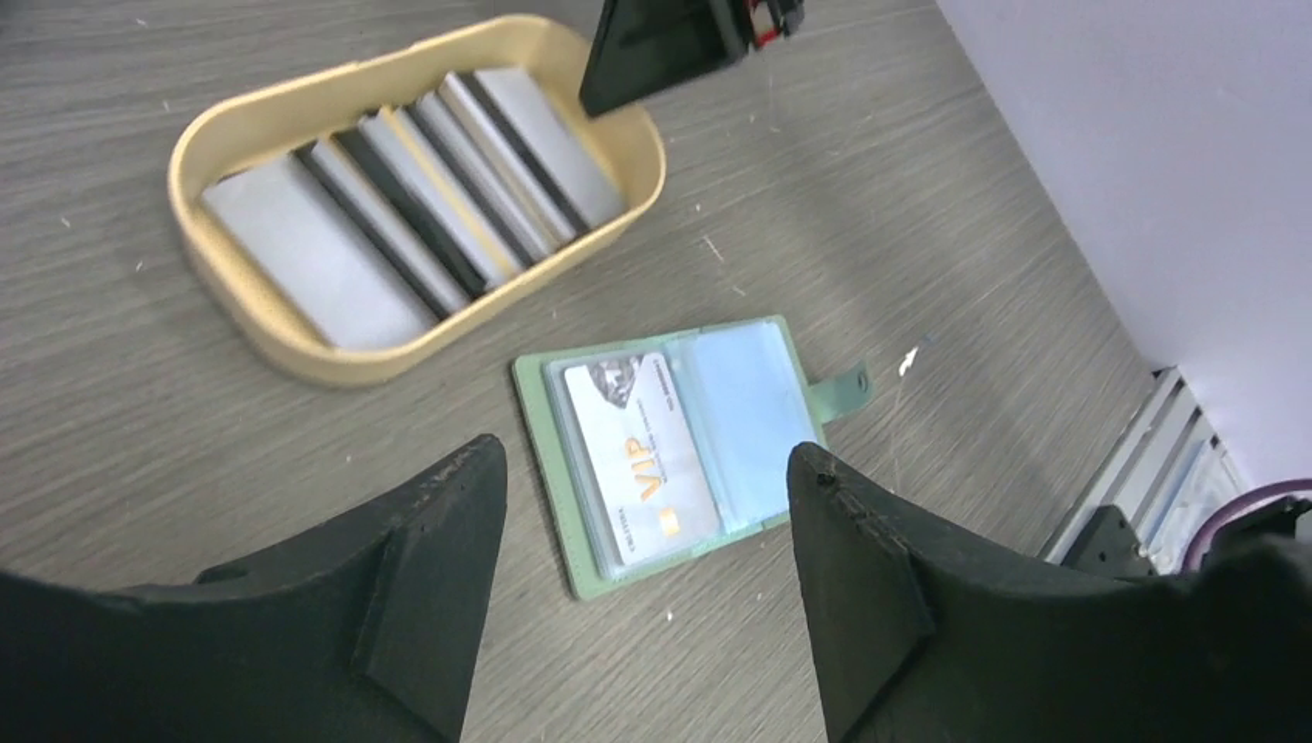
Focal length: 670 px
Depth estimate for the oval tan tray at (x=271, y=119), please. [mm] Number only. 247
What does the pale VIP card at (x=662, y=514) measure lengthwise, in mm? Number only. 87
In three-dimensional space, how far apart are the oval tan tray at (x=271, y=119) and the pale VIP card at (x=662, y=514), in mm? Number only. 217
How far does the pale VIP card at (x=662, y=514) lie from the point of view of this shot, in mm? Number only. 288
